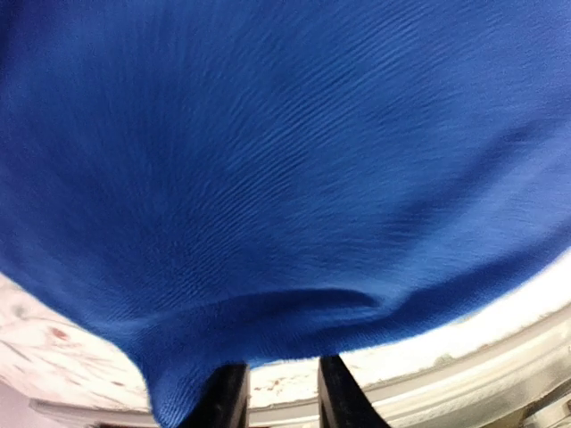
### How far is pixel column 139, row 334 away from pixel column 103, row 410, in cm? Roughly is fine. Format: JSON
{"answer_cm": 18}

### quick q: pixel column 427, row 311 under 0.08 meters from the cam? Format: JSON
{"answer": false}

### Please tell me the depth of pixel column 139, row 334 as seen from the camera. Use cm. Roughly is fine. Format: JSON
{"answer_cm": 10}

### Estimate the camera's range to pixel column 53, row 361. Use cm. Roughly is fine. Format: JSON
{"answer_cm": 14}

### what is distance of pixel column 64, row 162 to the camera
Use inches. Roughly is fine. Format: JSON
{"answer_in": 3}

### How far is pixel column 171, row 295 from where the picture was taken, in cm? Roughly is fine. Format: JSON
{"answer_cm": 10}

